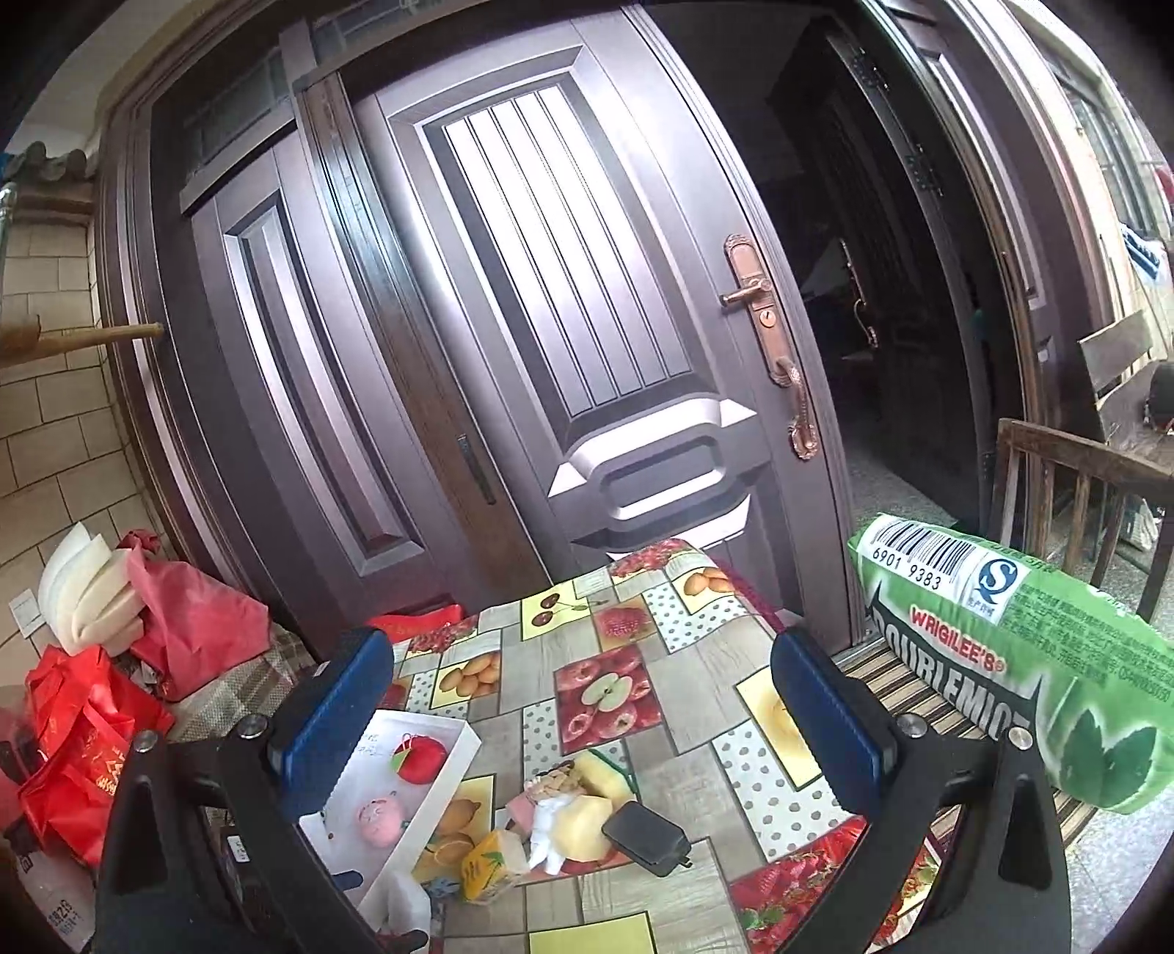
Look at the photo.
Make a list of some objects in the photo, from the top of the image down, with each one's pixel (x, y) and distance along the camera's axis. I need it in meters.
1. brown metal door: [614, 300], 0.907 m
2. brown metal door: [371, 529], 1.035 m
3. red plastic bag: [398, 628], 1.054 m
4. white cardboard box: [367, 774], 0.488 m
5. pink ball: [381, 821], 0.360 m
6. white plush toy: [542, 850], 0.299 m
7. yellow snack packet: [499, 862], 0.279 m

